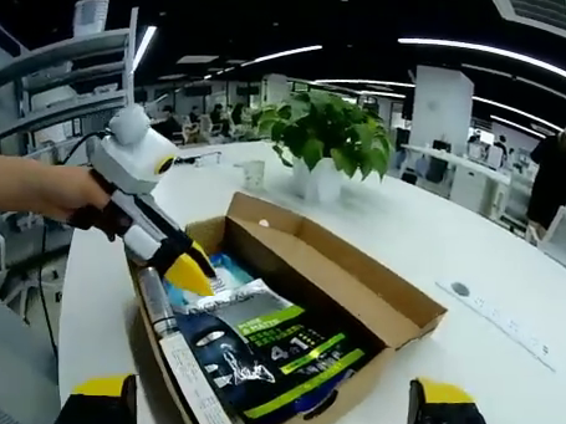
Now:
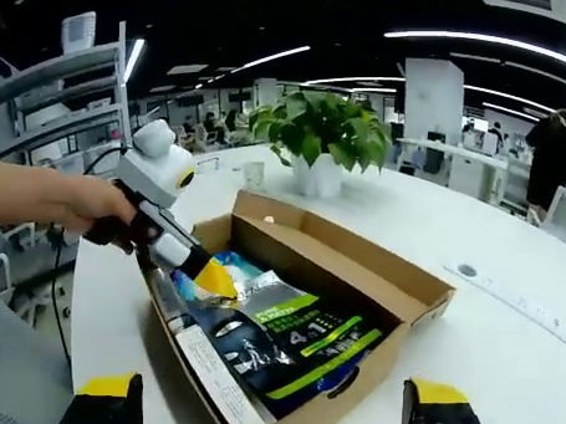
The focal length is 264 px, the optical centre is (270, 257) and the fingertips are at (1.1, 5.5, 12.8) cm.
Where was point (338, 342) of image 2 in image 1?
[320, 361]
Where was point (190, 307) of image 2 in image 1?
[175, 312]
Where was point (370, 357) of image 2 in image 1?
[350, 381]
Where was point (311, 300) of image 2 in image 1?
[296, 312]
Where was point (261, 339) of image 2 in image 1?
[243, 352]
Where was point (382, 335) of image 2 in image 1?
[365, 355]
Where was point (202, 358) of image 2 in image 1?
[183, 366]
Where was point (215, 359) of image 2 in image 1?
[196, 369]
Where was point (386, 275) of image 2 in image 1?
[376, 289]
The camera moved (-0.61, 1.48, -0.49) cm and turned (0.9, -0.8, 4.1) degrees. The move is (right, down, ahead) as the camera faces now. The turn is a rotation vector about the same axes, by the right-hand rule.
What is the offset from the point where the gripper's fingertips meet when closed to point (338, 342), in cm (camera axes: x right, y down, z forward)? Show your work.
Same point in image 1: (320, 361)
Lens distortion: too large to triangulate
Depth ≈ 19.1 cm
Right of the camera ≈ 5.2 cm
Down from the camera ≈ 6.6 cm
From the fingertips = (right, down, depth) - fingertips = (5.2, 6.6, 19.1) - (1.1, 5.5, 12.8) = (4.1, 1.1, 6.3) cm
Between the fingers? no
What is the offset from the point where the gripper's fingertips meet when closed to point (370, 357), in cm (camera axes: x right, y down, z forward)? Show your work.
Same point in image 1: (350, 381)
Lens distortion: too large to triangulate
Depth ≈ 15.5 cm
Right of the camera ≈ 6.5 cm
Down from the camera ≈ 6.5 cm
From the fingertips = (right, down, depth) - fingertips = (6.5, 6.5, 15.5) - (1.1, 5.5, 12.8) = (5.4, 1.0, 2.7) cm
Between the fingers? no
